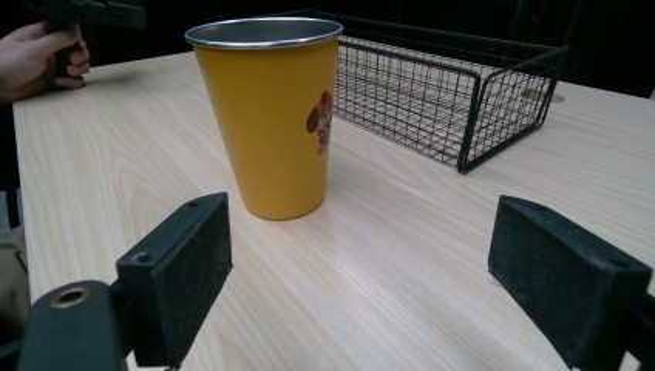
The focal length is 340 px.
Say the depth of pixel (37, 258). 19.5 cm
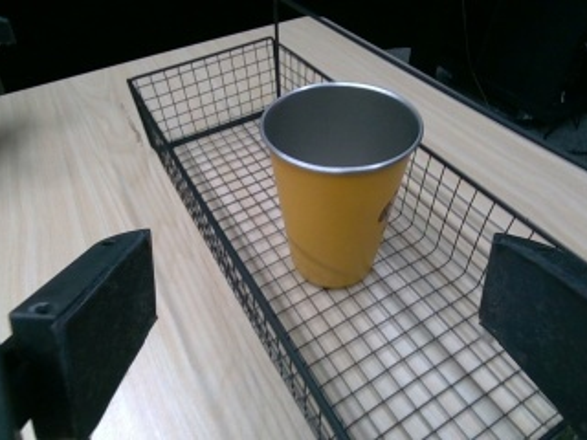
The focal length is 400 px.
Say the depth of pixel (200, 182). 35.9 cm
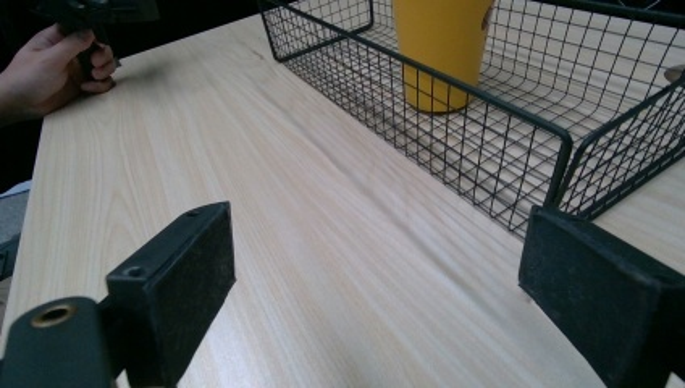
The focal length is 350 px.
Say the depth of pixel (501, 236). 20.0 cm
